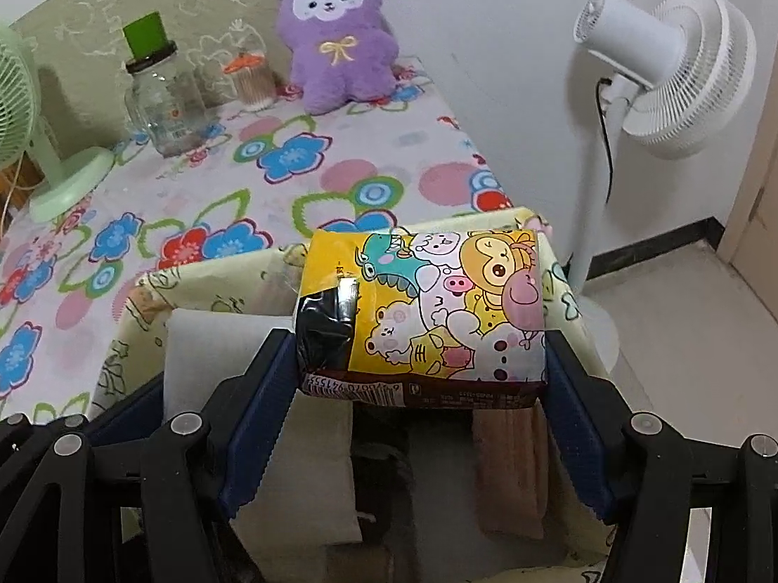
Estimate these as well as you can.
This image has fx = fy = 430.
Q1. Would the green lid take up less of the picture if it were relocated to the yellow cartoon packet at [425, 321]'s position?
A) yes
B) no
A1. B)

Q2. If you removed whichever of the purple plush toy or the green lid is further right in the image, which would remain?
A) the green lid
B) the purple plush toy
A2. A)

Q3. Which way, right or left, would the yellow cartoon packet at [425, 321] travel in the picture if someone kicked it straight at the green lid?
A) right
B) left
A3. B)

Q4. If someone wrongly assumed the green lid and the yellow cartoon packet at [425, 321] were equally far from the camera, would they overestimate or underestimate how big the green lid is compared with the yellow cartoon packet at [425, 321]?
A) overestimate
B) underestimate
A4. B)

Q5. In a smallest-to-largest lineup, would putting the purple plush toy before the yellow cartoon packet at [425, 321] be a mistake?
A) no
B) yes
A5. B)

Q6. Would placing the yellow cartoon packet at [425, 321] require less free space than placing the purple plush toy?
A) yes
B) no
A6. A)

